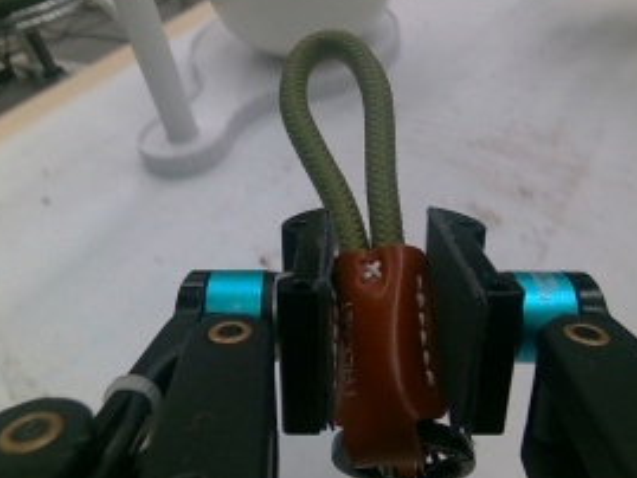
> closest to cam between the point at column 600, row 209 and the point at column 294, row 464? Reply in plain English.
The point at column 294, row 464 is nearer the lens.
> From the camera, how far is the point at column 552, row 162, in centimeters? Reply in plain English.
Its depth is about 29.4 cm.
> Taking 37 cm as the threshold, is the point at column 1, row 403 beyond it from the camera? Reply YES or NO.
NO.
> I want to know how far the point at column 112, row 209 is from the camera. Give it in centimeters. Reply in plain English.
It's about 30.7 cm away.
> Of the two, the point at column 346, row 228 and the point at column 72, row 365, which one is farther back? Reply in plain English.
The point at column 72, row 365 is the more distant one.
